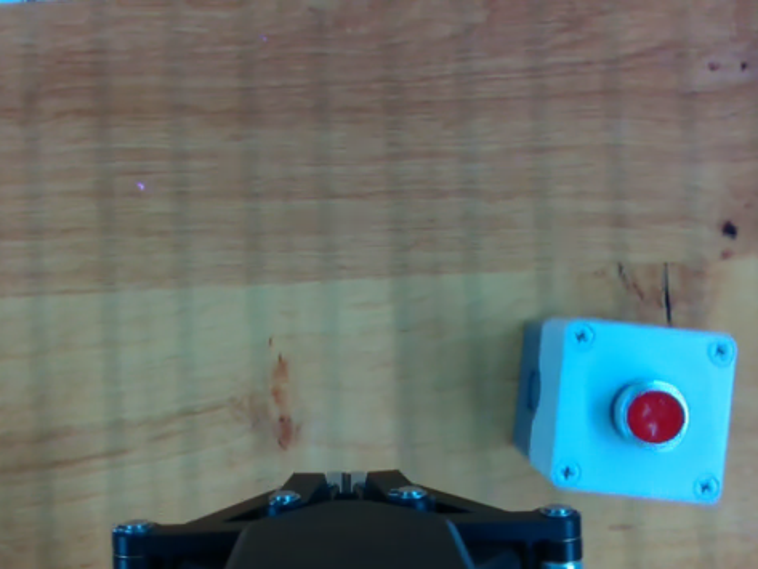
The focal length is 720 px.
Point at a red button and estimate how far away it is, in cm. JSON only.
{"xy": [654, 409], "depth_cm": 30.4}
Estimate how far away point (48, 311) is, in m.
0.40
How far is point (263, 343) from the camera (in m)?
0.40
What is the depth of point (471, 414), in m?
0.40
